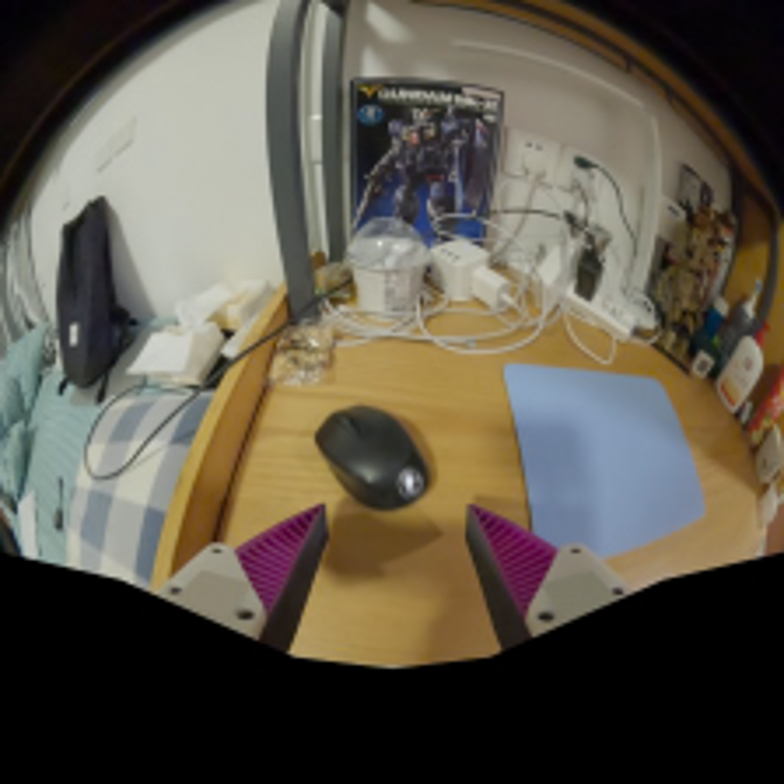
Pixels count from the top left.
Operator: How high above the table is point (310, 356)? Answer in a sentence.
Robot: It's 1.6 cm up.
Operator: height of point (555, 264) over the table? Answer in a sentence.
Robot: It's 7.9 cm up.
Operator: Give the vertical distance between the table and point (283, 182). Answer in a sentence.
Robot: It's 18.0 cm up.
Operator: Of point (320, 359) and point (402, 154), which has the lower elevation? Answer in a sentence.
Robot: Point (320, 359) is lower.
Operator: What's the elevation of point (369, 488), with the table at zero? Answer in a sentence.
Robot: Its height is 2.8 cm.
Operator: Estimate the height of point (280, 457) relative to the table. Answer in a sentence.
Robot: It's 0.0 cm up.
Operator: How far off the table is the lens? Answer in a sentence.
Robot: It's 22.4 cm up.
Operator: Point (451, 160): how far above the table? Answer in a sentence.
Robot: Its height is 18.1 cm.
